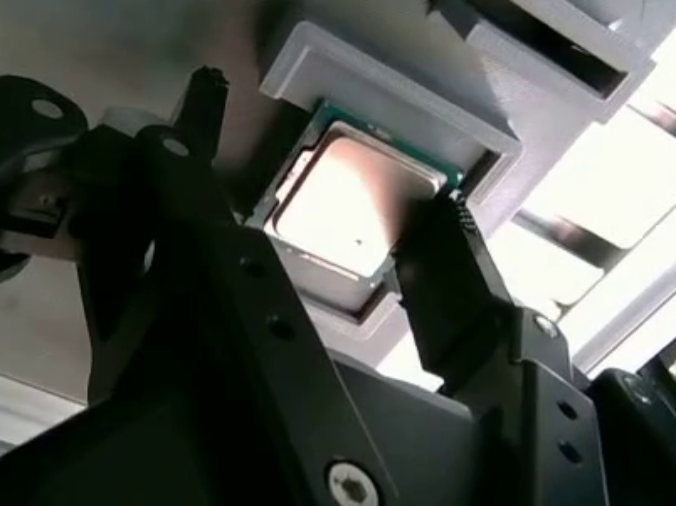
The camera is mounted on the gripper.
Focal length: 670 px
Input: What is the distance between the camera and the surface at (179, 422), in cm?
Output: Its depth is about 7 cm.
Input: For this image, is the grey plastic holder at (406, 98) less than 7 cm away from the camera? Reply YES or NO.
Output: NO.
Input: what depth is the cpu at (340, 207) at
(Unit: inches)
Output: About 6 in.
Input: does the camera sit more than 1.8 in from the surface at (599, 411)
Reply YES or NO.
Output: YES.
